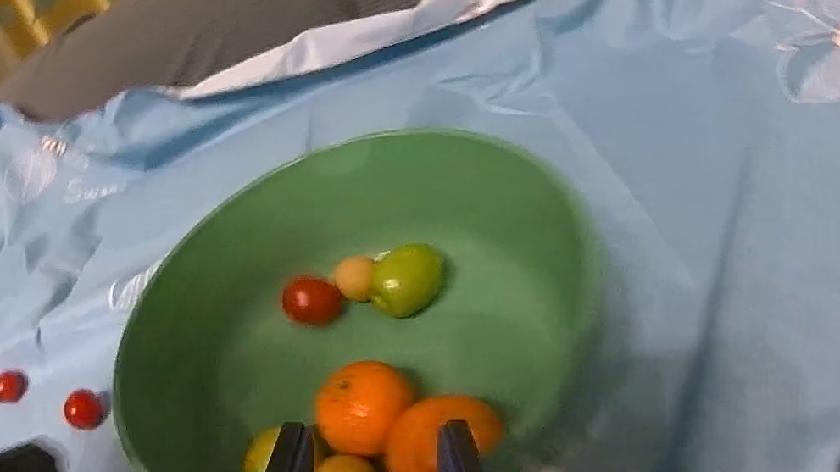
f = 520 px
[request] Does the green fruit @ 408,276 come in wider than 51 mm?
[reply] No
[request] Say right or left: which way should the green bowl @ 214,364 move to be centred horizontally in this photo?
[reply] Right
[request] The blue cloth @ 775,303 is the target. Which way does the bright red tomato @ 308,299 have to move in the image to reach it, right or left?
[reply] Right
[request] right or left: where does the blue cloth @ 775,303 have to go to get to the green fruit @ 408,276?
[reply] Left
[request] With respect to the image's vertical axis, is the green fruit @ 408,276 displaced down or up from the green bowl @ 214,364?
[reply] Up
